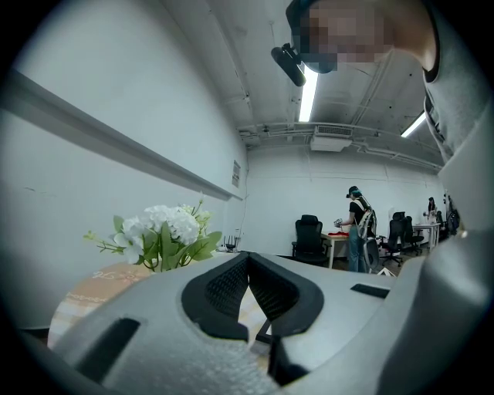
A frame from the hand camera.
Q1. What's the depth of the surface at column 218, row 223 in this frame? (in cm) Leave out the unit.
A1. 208.7

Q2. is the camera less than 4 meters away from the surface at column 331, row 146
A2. Yes

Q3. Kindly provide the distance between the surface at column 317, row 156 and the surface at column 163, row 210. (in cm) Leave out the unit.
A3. 335.7

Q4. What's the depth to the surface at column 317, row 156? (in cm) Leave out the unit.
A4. 267.6

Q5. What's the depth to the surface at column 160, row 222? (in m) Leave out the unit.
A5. 0.122

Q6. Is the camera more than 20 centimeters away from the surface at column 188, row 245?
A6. No

